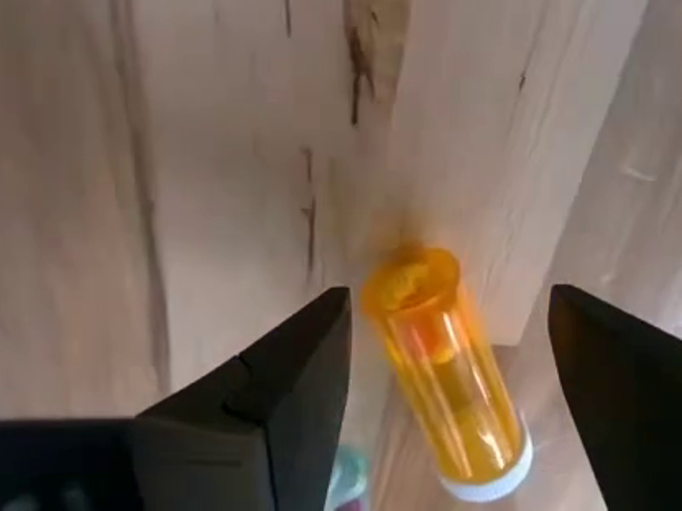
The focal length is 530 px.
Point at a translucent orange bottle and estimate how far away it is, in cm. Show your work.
Location: (446, 372)
Endpoints: (394, 249), (499, 476)
Span in the image = √((499 - 394)² + (476 - 249)²) = 250 px
Real span ≈ 6.1 cm
Depth = focal length × real span / span in the image = 530 × 6.1 / 250 = 12.9 cm
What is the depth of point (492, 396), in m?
0.126
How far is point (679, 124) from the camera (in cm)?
11.6
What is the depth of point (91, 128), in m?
0.101
